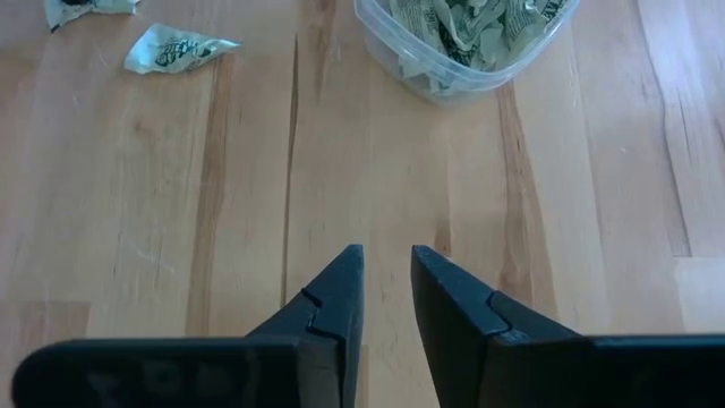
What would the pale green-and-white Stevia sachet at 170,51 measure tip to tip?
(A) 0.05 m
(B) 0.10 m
(A)
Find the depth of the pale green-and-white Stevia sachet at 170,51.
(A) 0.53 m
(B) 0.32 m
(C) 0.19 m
(C)
